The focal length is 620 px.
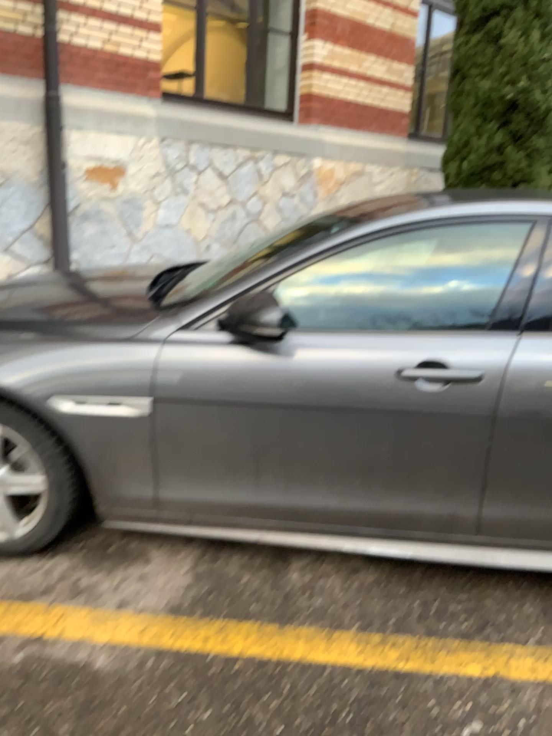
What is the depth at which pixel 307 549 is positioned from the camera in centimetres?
237

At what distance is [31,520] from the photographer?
87.4 inches

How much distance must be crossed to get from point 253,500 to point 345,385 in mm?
526

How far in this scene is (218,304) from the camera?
1.99 m

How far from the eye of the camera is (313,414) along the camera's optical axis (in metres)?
1.99

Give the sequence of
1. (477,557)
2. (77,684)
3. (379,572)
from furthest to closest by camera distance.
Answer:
(379,572) → (477,557) → (77,684)

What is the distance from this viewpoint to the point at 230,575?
227cm

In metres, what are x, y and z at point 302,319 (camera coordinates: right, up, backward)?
(0.09, 0.13, -2.01)

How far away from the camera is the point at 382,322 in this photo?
6.56ft

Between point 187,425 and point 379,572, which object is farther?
point 379,572

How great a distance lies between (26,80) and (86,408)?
10.9 ft

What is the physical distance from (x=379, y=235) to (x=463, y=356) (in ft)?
1.62

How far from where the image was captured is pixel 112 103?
15.8ft

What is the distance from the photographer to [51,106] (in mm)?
4398

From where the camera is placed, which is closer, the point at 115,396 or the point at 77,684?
the point at 77,684

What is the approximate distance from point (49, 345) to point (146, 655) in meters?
1.07

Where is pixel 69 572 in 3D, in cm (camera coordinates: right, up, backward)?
(-75, -77, -225)

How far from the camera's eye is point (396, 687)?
1.81 m

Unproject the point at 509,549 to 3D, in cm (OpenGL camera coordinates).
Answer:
(79, -64, -209)

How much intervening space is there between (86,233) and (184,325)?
316 centimetres

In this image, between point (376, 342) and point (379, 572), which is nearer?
point (376, 342)

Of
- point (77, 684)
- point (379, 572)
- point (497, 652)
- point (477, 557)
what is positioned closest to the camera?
point (77, 684)

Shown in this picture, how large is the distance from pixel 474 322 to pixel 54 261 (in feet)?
11.8
